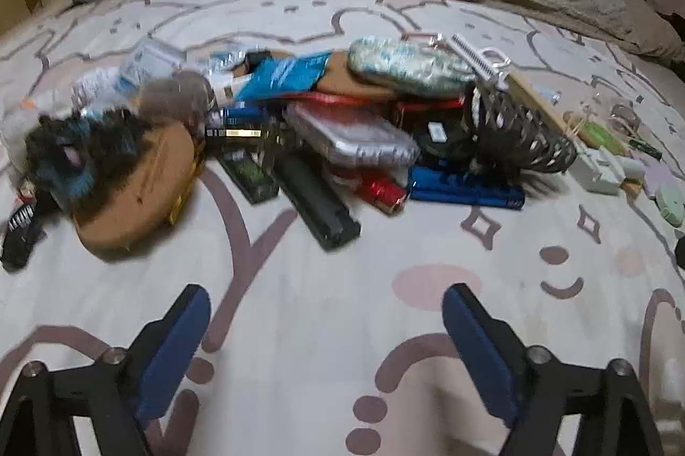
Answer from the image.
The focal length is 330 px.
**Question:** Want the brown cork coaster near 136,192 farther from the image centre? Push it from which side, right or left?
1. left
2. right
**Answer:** 2. right

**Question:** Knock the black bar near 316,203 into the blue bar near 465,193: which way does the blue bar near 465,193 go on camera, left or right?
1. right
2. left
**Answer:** 1. right

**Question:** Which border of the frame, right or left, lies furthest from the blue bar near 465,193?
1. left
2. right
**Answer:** 1. left

